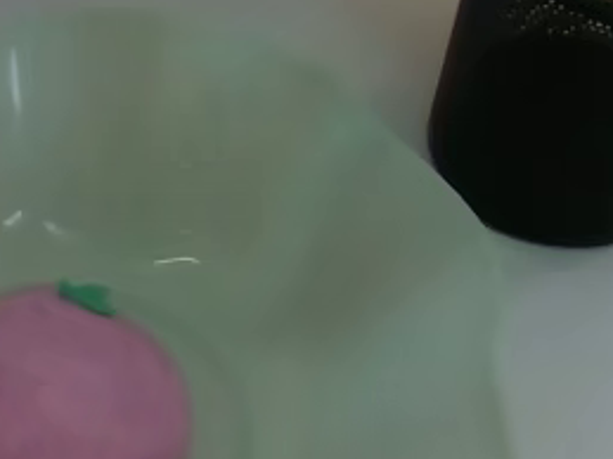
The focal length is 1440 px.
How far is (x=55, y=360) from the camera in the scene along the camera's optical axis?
33.7 cm

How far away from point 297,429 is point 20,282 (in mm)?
92

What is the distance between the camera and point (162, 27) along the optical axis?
407 mm

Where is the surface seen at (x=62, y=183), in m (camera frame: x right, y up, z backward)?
(-0.072, 0.014, -0.420)

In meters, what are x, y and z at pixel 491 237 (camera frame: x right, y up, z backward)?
(0.056, -0.002, -0.444)

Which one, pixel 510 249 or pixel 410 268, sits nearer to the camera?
pixel 410 268

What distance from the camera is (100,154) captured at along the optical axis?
417mm

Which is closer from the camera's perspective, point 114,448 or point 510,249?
point 114,448

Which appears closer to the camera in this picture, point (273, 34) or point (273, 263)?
point (273, 263)

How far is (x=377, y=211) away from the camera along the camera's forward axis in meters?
0.392

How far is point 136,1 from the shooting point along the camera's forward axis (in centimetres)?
48.5

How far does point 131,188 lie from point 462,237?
0.102m

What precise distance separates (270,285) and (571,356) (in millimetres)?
88

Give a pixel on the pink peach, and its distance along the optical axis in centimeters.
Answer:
[53, 417], 33.2 centimeters

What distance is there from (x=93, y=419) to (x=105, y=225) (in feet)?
0.332

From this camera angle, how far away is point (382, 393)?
0.380 m

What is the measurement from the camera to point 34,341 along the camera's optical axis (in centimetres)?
34.0

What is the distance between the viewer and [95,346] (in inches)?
13.51
